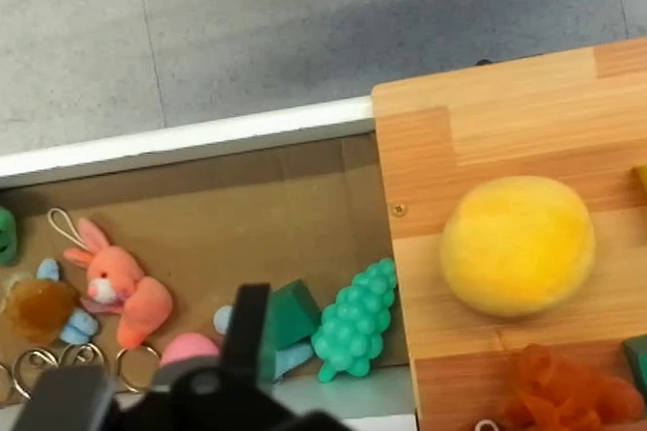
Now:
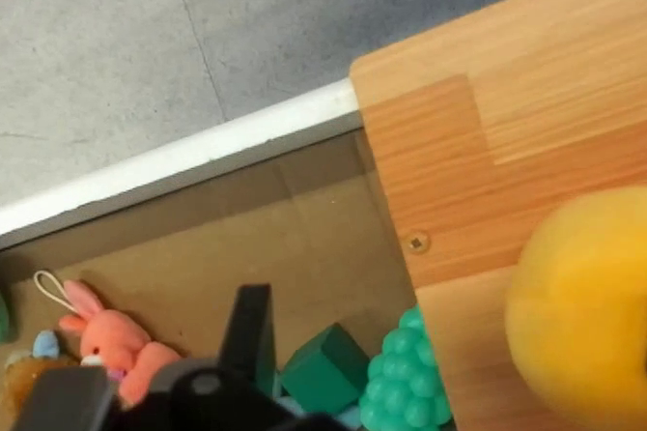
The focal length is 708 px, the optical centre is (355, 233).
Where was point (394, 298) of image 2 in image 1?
[346, 265]
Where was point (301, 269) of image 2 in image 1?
[280, 235]
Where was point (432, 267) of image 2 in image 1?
[405, 226]
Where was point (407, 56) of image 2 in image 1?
[412, 89]
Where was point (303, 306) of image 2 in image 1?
[277, 261]
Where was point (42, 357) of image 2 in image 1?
[45, 278]
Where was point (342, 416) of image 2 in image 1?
[295, 348]
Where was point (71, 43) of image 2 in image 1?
[26, 29]
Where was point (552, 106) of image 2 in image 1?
[496, 135]
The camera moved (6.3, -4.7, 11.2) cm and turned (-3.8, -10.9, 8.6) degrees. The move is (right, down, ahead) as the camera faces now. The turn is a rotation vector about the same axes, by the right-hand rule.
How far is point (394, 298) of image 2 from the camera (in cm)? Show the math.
Match in image 1: (346, 265)
Lens distortion: small
Without the rotation = (346, 265) rotated by (3.8, 10.9, -8.6) degrees = (483, 209)
Disparity in x = 483 − 394 = 89 px
Pixels from centre = 483 − 355 = 128 px
Depth = (focal length × move right − pixels from centre × move ahead) / disparity = (708 × 6.3 − 128 × 11.2) / 89 = (4460.4 − 1433.6) / 89 = 3026.8 / 89 = 34.0 cm
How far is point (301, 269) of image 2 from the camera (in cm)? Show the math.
Match in image 1: (280, 235)
Lens distortion: small
Without the rotation = (280, 235) rotated by (3.8, 10.9, -8.6) degrees = (412, 189)
Disparity in x = 412 − 301 = 111 px
Pixels from centre = 412 − 355 = 57 px
Depth = (focal length × move right − pixels from centre × move ahead) / disparity = (708 × 6.3 − 57 × 11.2) / 111 = (4460.4 − 638.4) / 111 = 3822 / 111 = 34.4 cm
